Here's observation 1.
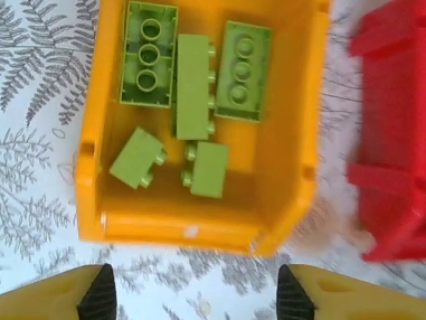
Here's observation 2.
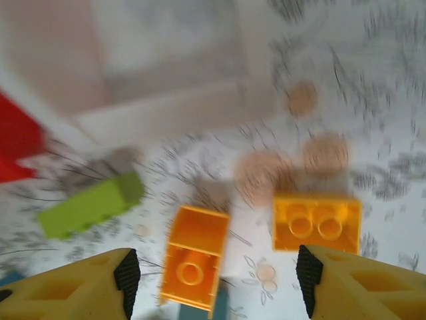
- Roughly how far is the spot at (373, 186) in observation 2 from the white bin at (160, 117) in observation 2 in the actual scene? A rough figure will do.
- around 14 centimeters
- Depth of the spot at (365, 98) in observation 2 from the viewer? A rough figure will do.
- around 16 centimeters
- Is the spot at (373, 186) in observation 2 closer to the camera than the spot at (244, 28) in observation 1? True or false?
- true
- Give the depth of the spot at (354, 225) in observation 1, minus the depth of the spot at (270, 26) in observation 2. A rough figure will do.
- 16 centimeters
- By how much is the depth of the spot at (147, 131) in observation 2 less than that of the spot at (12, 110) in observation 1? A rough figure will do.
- 12 centimeters
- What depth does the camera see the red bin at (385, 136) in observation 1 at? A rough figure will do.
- around 28 centimeters
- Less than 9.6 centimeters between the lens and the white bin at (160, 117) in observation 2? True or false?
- false
